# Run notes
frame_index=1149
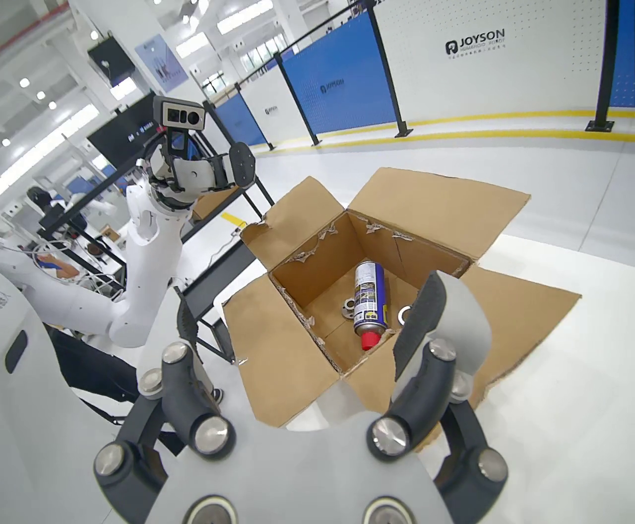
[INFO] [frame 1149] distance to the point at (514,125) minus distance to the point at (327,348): 1124 mm
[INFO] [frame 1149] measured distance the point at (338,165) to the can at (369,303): 2423 mm
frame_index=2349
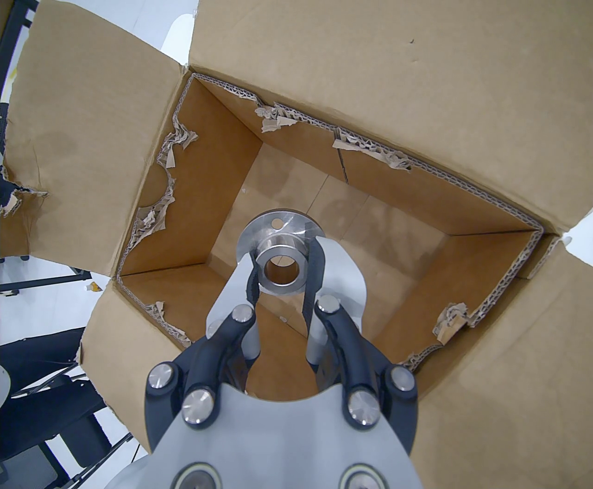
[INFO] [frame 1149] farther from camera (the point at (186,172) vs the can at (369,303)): the can at (369,303)
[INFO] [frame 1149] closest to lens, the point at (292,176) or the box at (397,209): the box at (397,209)
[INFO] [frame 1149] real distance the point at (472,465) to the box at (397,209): 442 mm
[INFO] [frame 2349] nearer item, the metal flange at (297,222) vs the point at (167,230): the metal flange at (297,222)
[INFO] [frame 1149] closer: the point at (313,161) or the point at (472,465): the point at (472,465)
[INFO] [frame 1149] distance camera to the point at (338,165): 2589 mm
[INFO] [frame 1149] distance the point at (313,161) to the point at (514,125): 1990 mm
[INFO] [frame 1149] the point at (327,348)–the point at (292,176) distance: 2741 mm
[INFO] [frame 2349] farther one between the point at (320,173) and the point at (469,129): the point at (320,173)
